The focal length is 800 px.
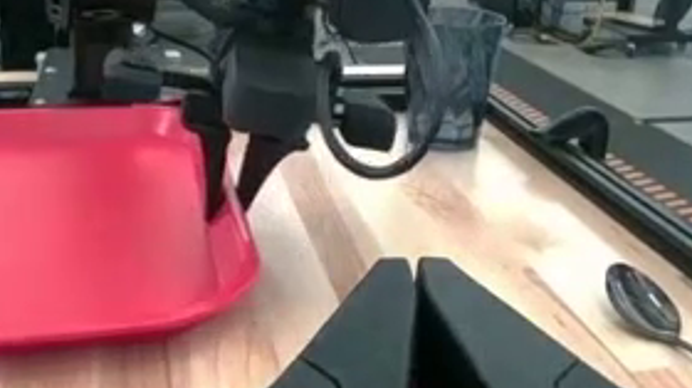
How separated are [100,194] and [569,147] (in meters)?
0.38

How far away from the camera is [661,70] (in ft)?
13.60

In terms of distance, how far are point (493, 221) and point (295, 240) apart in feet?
0.46

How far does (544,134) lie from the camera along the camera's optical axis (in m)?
0.68

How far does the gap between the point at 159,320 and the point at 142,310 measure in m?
0.03

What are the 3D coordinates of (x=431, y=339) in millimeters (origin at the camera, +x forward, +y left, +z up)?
(87, -9, -16)

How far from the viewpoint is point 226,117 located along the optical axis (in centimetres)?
46.8

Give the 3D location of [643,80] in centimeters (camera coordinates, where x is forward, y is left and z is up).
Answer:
(399.3, -148.0, 56.9)

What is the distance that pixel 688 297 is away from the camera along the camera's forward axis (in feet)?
1.59

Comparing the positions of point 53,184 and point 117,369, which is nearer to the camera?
point 117,369

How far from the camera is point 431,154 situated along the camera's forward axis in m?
0.69

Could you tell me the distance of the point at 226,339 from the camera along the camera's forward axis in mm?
421

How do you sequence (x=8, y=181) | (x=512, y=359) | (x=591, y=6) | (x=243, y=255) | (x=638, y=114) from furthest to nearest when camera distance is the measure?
(x=591, y=6) > (x=638, y=114) > (x=8, y=181) > (x=243, y=255) > (x=512, y=359)

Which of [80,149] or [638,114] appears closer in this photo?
[80,149]

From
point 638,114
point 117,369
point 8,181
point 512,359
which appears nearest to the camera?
point 512,359

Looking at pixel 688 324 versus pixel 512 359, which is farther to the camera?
pixel 688 324

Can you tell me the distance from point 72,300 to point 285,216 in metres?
0.17

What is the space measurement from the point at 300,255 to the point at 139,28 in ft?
1.08

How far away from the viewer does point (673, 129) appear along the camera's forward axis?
3.35 meters

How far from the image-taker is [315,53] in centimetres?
47.5

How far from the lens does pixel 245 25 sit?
466 mm

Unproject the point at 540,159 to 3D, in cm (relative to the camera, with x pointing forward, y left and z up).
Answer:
(68.4, -16.4, 3.0)

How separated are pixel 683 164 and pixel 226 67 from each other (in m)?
2.82
